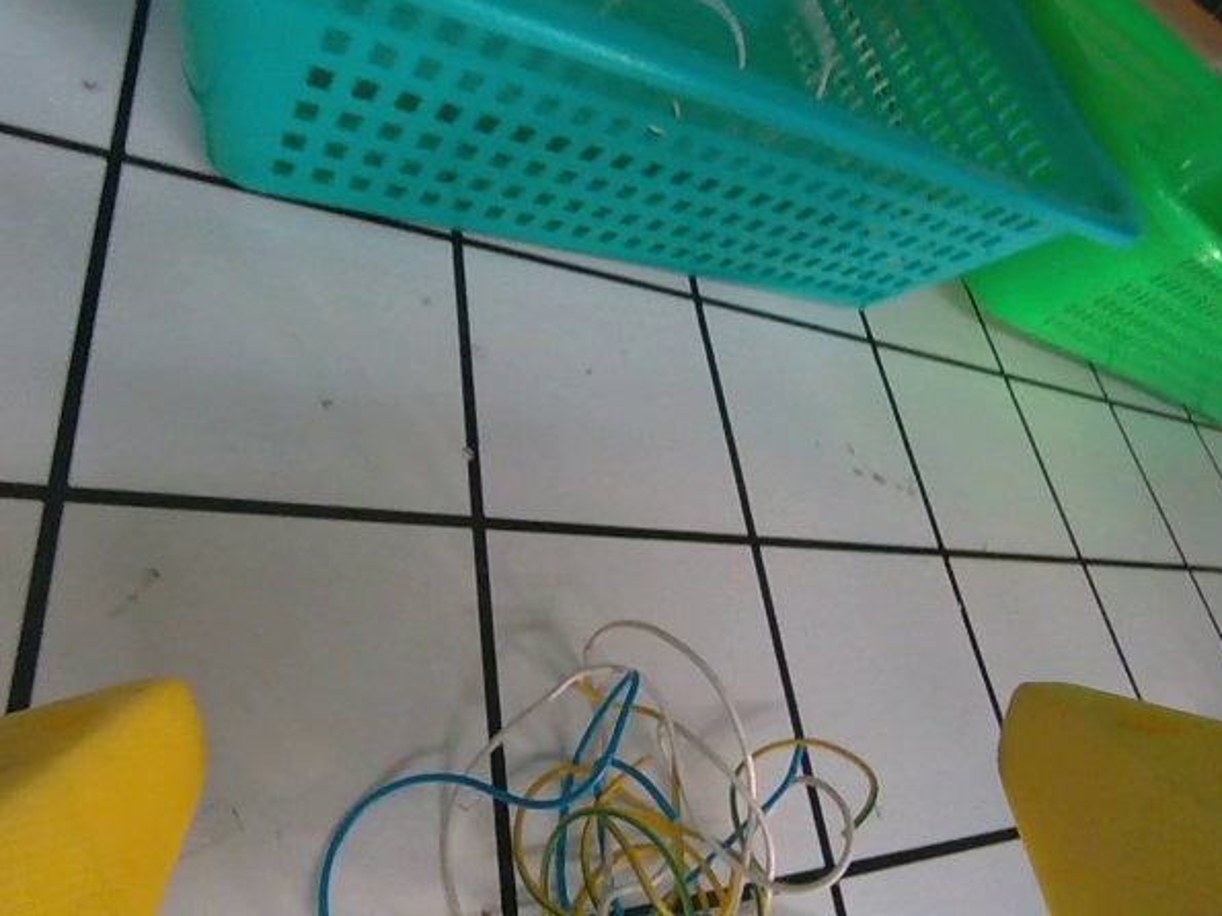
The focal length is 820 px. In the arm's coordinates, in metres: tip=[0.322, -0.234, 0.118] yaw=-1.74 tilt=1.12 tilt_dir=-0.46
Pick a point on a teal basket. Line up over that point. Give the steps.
Teal basket: at (822, 120)
Going straight down, the gripper lands at: (334, 827)
Gap right in the image ≈ 0.064 m
Gap up in the image ≈ 0.152 m
Image right, in the arm's axes = (cos(yaw), sin(yaw)) = (cos(-1.74), sin(-1.74)) = (-0.168, -0.986)
Image up, in the arm's axes = (-sin(yaw), cos(yaw)) = (0.986, -0.168)
Move = gap right × image right + gap up × image up = 0.064 × (-0.168, -0.986) + 0.152 × (0.986, -0.168) = (0.139, -0.089) m
New position = tip + move = (0.322, -0.234) + (0.139, -0.089) = (0.461, -0.323) m
Distance to move = √(0.139² + (-0.089)²) = 0.165 m
Lined up before the move (within 0.02 m)? 0.165 ≥ 0.02, so no
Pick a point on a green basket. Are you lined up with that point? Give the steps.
Green basket: at (1155, 311)
Going straight down, the gripper lands at: (334, 827)
Gap right in the image ≈ 0.321 m
Gap up in the image ≈ 0.227 m
Image right, in the arm's axes = (cos(yaw), sin(yaw)) = (cos(-1.74), sin(-1.74)) = (-0.168, -0.986)
Image up, in the arm's axes = (-sin(yaw), cos(yaw)) = (0.986, -0.168)
Move = gap right × image right + gap up × image up = 0.321 × (-0.168, -0.986) + 0.227 × (0.986, -0.168) = (0.170, -0.355) m
New position = tip + move = (0.322, -0.234) + (0.170, -0.355) = (0.492, -0.589) m
Distance to move = √(0.170² + (-0.355)²) = 0.394 m
Lined up (within 0.02 m)? 0.394 ≥ 0.02, so no
